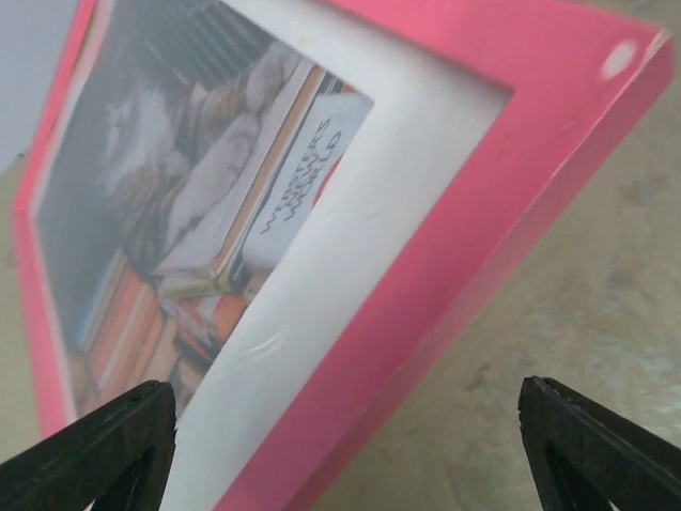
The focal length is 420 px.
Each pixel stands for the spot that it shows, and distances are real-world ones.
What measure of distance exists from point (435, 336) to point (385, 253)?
28mm

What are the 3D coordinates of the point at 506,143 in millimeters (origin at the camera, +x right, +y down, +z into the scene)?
(39, -26, 97)

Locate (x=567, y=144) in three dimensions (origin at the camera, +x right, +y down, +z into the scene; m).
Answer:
(0.048, -0.023, 0.087)

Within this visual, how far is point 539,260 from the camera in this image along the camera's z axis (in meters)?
0.227

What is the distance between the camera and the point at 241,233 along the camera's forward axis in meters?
0.174

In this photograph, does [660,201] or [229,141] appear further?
[660,201]

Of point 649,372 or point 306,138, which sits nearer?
point 306,138

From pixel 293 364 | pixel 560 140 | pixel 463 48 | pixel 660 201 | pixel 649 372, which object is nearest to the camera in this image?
pixel 560 140

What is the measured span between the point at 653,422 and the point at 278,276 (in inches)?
6.77

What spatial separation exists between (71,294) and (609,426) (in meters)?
0.337

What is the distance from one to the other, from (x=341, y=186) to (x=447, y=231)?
0.152 feet

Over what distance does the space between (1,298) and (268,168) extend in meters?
0.385

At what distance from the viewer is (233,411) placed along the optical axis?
15.7 cm

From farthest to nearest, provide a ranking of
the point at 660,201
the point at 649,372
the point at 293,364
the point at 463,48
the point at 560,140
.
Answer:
1. the point at 660,201
2. the point at 649,372
3. the point at 293,364
4. the point at 463,48
5. the point at 560,140

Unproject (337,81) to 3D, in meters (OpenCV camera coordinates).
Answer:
(-0.001, -0.062, 0.148)

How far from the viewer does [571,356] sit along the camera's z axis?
0.200 m

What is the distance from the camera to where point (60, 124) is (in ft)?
1.256

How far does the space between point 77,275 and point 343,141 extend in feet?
0.828

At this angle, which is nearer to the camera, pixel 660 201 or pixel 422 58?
pixel 422 58

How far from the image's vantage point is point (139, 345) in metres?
0.222

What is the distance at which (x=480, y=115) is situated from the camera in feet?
0.354

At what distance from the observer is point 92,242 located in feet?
0.946

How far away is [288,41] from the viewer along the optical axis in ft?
0.560
